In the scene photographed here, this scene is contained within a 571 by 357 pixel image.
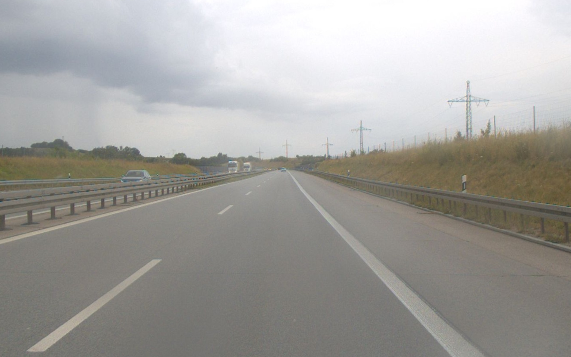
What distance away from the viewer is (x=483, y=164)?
30435mm

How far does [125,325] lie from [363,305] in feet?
8.89

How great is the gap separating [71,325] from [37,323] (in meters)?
0.36

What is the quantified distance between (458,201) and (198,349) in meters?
20.4

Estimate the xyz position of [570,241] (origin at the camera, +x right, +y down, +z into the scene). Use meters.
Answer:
(5.86, 1.23, 14.24)

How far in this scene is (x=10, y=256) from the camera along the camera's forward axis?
40.2 ft

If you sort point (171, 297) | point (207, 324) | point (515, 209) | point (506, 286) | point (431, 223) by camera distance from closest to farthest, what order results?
1. point (207, 324)
2. point (171, 297)
3. point (506, 286)
4. point (515, 209)
5. point (431, 223)

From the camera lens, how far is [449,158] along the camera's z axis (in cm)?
3828

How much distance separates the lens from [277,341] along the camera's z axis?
6.31m

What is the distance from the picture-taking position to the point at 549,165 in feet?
74.7

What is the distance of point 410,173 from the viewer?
44349mm

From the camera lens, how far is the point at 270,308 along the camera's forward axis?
7.76 metres

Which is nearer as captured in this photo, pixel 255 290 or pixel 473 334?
pixel 473 334

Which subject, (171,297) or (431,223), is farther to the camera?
(431,223)

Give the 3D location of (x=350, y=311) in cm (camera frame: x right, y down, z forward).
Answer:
(71, 138, 759)

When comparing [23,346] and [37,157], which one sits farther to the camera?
[37,157]

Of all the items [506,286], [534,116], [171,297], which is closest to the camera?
[171,297]

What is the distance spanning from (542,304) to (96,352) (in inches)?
197

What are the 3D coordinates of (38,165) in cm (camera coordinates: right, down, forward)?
(-2464, -127, 6977)

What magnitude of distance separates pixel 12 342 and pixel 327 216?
665 inches

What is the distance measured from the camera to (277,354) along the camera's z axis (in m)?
5.86

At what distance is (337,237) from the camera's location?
15937mm

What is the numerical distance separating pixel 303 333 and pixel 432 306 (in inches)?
78.7
